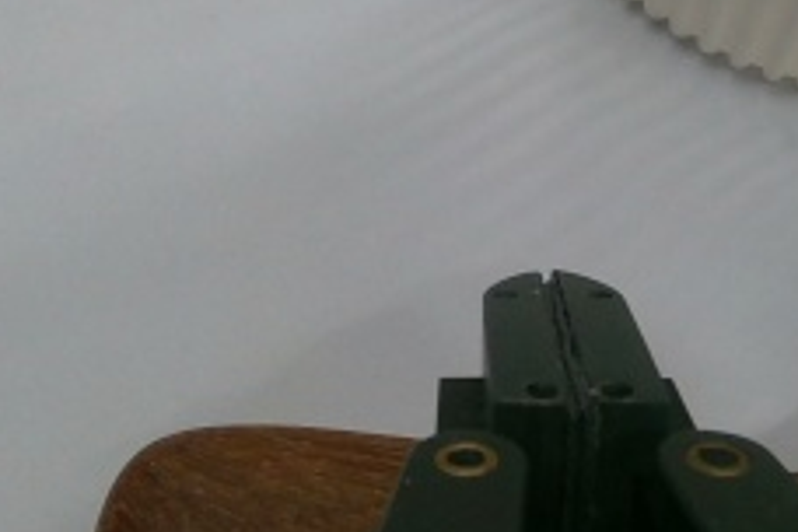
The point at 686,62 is 0.0 cm above the tabletop.
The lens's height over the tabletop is 11.6 cm.
